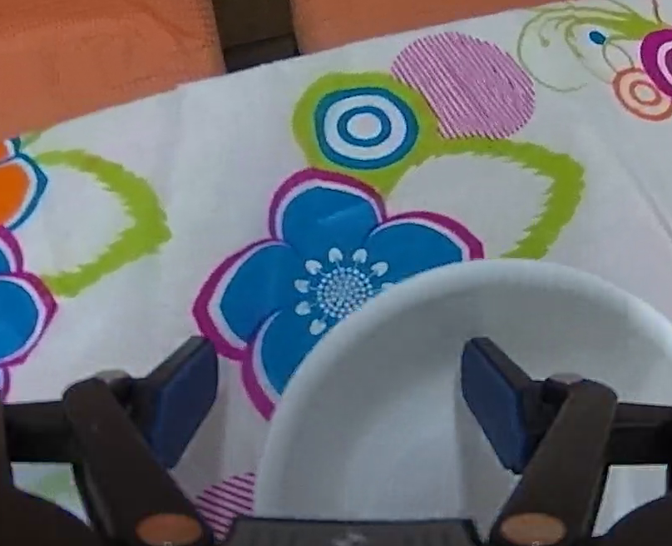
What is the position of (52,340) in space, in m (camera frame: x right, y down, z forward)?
(-0.090, 0.023, 0.182)

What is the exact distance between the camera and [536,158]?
217 mm

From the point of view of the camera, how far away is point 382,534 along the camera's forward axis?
0.207 feet

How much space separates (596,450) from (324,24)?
576 mm

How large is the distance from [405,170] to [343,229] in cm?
3.3

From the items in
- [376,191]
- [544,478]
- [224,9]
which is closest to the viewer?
[544,478]

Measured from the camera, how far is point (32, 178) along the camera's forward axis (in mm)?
206

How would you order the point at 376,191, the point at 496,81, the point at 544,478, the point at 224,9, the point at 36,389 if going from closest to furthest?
the point at 544,478, the point at 36,389, the point at 376,191, the point at 496,81, the point at 224,9

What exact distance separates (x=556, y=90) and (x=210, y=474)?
19.2cm

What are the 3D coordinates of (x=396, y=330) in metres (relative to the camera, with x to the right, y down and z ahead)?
(0.014, 0.014, 0.149)

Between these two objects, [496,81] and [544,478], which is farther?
[496,81]

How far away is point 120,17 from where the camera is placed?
54.7 centimetres

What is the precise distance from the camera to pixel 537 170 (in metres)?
0.21

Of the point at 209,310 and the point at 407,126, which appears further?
the point at 407,126

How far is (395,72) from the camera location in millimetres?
233

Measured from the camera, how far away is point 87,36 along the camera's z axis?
0.55 m

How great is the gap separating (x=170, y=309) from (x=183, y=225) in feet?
0.10

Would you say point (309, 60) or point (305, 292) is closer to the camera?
point (305, 292)

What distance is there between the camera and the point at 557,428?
0.279 ft

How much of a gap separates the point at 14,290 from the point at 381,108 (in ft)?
0.48

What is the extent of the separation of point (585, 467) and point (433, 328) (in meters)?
0.08

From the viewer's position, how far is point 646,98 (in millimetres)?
232

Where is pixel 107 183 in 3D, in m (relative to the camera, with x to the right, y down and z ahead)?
(-0.081, -0.030, 0.207)
